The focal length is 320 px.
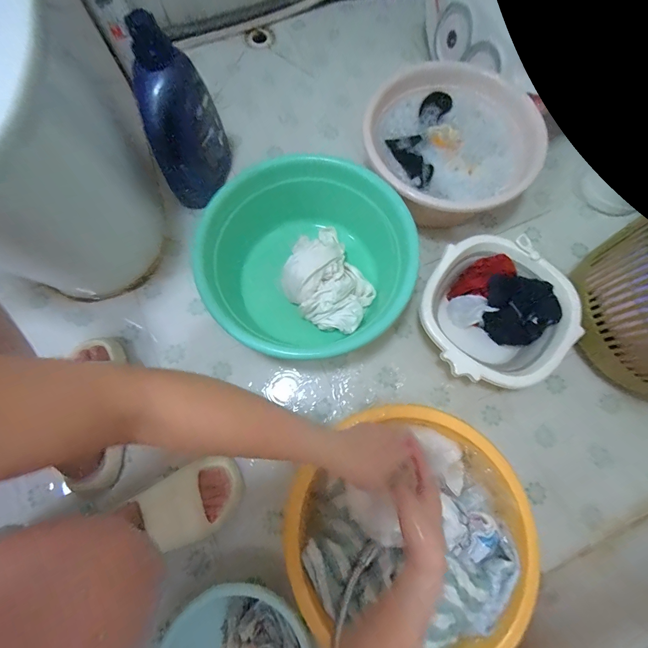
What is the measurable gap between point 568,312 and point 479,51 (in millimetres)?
595

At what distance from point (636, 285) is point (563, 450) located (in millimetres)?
323

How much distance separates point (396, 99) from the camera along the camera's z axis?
2.290 ft

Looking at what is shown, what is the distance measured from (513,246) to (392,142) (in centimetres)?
32.9

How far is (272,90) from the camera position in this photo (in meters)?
0.786

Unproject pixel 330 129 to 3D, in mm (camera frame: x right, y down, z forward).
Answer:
(17, -491, 808)

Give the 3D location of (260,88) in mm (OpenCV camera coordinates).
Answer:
(-154, -572, 778)

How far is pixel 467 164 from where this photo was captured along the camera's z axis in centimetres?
65.8

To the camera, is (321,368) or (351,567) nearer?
(351,567)

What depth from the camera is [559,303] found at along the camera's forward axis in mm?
597

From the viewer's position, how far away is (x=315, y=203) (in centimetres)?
67.2

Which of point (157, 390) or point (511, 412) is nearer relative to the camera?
point (157, 390)

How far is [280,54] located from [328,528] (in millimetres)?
1014

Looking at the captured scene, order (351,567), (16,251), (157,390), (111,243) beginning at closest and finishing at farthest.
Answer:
(157,390), (351,567), (16,251), (111,243)

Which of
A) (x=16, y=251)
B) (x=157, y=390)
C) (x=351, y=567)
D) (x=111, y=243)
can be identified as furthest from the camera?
(x=111, y=243)

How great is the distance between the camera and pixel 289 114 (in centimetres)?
80.1

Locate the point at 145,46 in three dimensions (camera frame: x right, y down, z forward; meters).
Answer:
(-0.285, -0.443, 0.511)

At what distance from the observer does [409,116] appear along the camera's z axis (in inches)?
27.58

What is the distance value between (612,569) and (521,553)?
0.585 feet

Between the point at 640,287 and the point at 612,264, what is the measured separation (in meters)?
0.079

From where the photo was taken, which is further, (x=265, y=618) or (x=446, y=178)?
(x=446, y=178)

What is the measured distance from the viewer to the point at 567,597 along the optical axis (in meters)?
0.485

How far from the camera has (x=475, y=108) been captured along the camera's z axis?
68.4cm
